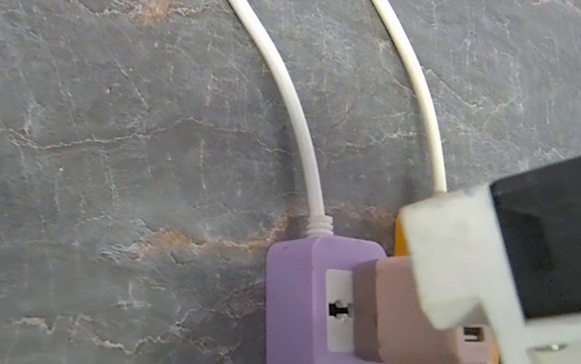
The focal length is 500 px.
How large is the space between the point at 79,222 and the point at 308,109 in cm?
14.4

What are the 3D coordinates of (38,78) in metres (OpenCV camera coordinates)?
(-0.100, -0.039, 0.185)

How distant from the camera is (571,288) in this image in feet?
0.394

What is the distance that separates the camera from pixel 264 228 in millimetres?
248

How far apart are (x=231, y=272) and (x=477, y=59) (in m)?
0.264

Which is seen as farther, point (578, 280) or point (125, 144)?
point (125, 144)

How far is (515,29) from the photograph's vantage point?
455 millimetres

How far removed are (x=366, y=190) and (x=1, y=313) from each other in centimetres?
20.8

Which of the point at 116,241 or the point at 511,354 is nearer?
the point at 511,354

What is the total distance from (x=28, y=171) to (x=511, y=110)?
1.186 feet

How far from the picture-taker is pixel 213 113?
241mm

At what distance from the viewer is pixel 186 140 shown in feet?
0.746

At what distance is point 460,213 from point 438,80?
0.849 feet

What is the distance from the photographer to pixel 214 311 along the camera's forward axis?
218 mm

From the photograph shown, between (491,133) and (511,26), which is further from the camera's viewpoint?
(511,26)

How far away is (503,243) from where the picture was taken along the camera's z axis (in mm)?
125

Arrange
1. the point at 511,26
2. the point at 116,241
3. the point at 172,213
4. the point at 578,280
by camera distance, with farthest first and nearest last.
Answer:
the point at 511,26 > the point at 172,213 > the point at 116,241 > the point at 578,280

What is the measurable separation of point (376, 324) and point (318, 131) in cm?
10.7

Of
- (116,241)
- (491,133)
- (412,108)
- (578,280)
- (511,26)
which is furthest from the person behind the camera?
(511,26)

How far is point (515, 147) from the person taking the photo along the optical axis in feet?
1.389

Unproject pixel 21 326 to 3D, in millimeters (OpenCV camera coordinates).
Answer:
(-97, 49, 160)

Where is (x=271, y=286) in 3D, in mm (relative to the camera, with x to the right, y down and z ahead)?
(-10, 47, 238)

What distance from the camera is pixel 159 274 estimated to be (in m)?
0.204
